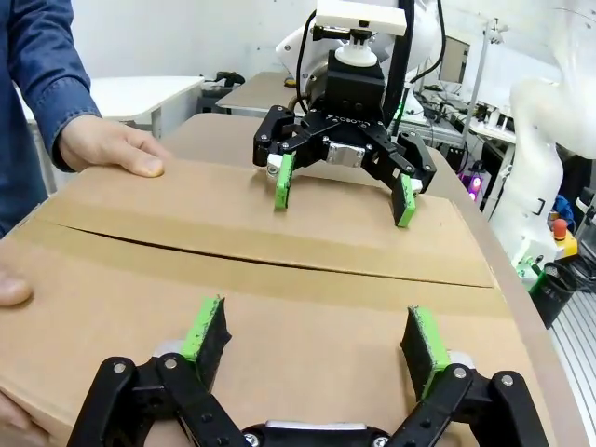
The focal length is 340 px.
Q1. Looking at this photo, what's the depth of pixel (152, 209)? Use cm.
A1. 23.1 cm

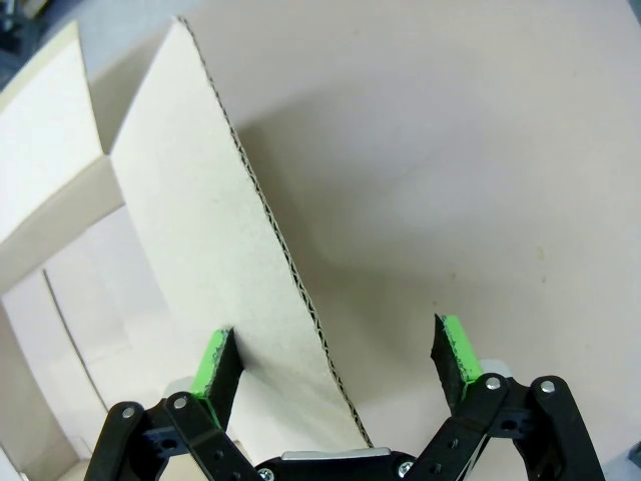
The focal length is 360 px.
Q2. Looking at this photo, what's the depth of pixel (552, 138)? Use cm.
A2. 24.3 cm

